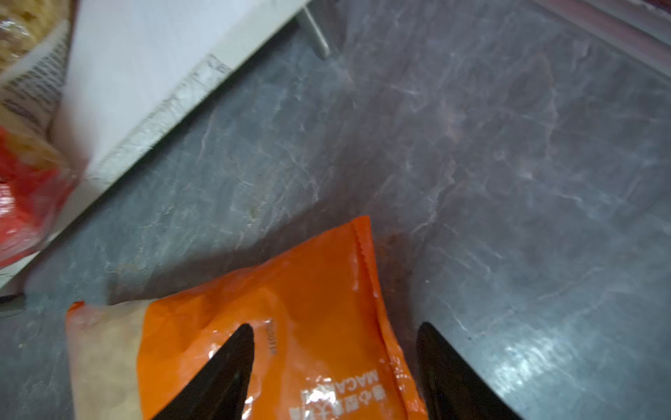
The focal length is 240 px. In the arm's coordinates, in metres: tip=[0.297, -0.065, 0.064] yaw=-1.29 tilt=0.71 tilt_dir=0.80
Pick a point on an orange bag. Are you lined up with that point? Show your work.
Orange bag: pixel (329, 369)
Spot straight below the gripper: (348, 319)
Gap right in the picture ≈ -0.010 m
Gap up in the picture ≈ -0.022 m
Picture right, in the arm's axes = (cos(yaw), sin(yaw)) = (cos(-1.29), sin(-1.29)) = (0.277, -0.961)
Picture up, in the arm's axes = (-sin(yaw), cos(yaw)) = (0.961, 0.277)
Move = gap right · picture right + gap up · picture up = -0.010 · (0.277, -0.961) + (-0.022) · (0.961, 0.277) = (-0.024, 0.004) m
Target = tip + move = (0.297, -0.065) + (-0.024, 0.004) = (0.273, -0.061) m
Distance to move = √((-0.024)² + 0.004²) = 0.024 m
Lined up (within 0.02 m)? 0.024 ≥ 0.02, so no
